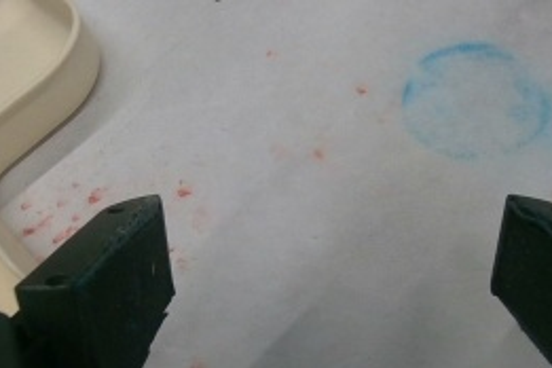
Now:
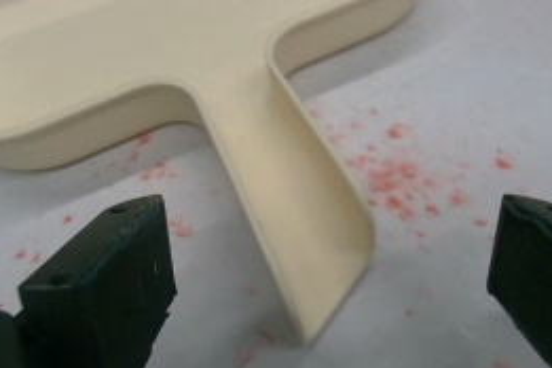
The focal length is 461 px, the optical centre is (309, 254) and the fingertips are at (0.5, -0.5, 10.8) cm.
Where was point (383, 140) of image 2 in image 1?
[85, 208]
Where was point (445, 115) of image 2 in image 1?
[134, 167]
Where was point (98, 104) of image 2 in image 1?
out of view
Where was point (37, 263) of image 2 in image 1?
out of view
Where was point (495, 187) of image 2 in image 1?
[178, 215]
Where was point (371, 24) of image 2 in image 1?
[57, 109]
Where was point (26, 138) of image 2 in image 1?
out of view
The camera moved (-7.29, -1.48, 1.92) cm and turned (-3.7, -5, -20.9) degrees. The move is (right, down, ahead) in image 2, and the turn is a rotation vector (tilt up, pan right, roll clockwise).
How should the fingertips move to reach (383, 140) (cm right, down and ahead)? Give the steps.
In image 1: (85, 208)
Lens distortion: small
With the camera's turn undone = (85, 208) rotated by (3.7, 5, 20.9) degrees = (165, 112)
Disparity in x = 165 − 383 = -218 px
Pixels from centre = 165 − 309 = -144 px
Depth = (focal length × move right − pixels from centre × move ahead) ÷ disparity = (461 × (-7.29) − (-144) × 1.92) ÷ (-218) = (-3360.69 − (-276.48)) ÷ (-218) = -3084.21 ÷ (-218) = 14.1 cm
Right of the camera = (x − centre x) × depth ÷ focal length = (383 − 309) × 14.1 ÷ 461 = 2.3 cm
Down from the camera = (y − centre y) × depth ÷ focal length = (140 − 254) × 14.1 ÷ 461 = -3.5 cm
From the fingertips = (right, down, depth) − fingertips = (2.3, -3.5, 14.1) − (0.5, -0.5, 10.8) = (1.8, -3.0, 3.3) cm
If I closed now, would that point be between the fingertips? no
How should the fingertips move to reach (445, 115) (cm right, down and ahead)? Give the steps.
In image 1: (134, 167)
Lens distortion: small
With the camera's turn undone = (134, 167) rotated by (3.7, 5, 20.9) degrees = (222, 89)
Disparity in x = 222 − 445 = -223 px
Pixels from centre = 222 − 309 = -87 px
Depth = (focal length × move right − pixels from centre × move ahead) ÷ disparity = (461 × (-7.29) − (-87) × 1.92) ÷ (-223) = (-3360.69 − (-167.04)) ÷ (-223) = -3193.65 ÷ (-223) = 14.3 cm
Right of the camera = (x − centre x) × depth ÷ focal length = (445 − 309) × 14.3 ÷ 461 = 4.2 cm
Down from the camera = (y − centre y) × depth ÷ focal length = (115 − 254) × 14.3 ÷ 461 = -4.3 cm
From the fingertips = (right, down, depth) − fingertips = (4.2, -4.3, 14.3) − (0.5, -0.5, 10.8) = (3.7, -3.8, 3.5) cm
If I closed now, would that point be between the fingertips? no
